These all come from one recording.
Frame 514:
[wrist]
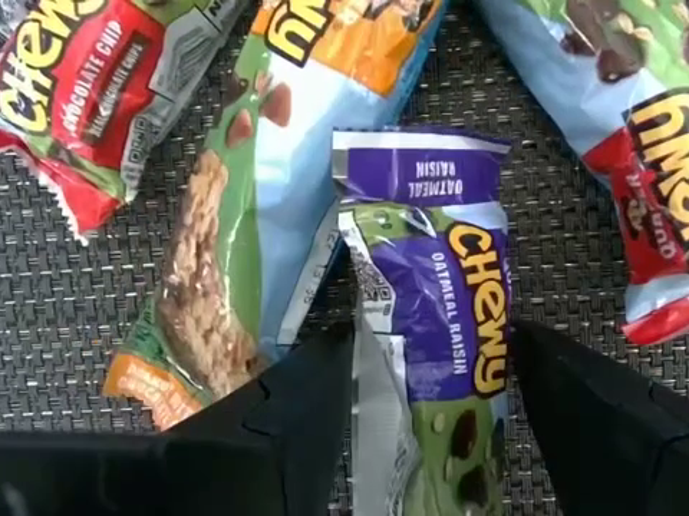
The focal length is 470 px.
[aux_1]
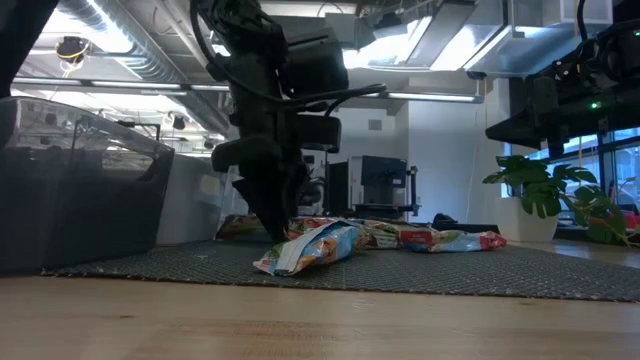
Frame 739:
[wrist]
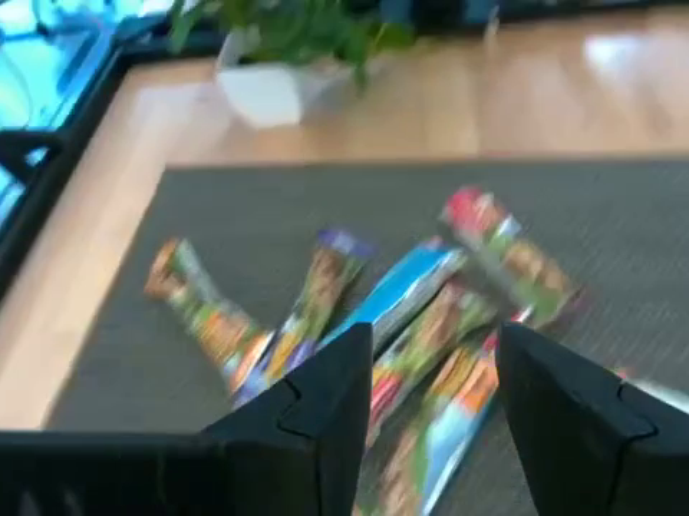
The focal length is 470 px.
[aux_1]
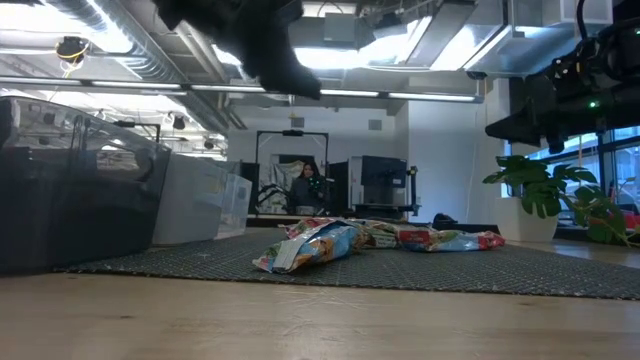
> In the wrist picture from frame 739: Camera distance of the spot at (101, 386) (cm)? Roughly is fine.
32 cm
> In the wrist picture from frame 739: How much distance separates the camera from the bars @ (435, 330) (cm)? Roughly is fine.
27 cm
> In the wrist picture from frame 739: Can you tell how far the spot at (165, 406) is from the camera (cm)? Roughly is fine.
31 cm
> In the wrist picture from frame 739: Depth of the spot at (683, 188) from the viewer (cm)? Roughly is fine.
33 cm
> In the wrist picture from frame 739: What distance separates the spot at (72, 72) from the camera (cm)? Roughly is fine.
55 cm
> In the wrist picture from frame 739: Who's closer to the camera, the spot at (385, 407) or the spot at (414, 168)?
the spot at (385, 407)
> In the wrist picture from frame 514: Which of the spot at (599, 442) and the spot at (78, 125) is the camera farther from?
the spot at (78, 125)
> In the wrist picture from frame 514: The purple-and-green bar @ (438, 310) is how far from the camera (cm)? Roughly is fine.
8 cm
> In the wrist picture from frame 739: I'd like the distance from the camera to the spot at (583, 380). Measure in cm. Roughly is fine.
7 cm
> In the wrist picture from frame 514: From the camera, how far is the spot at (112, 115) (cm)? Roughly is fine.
10 cm
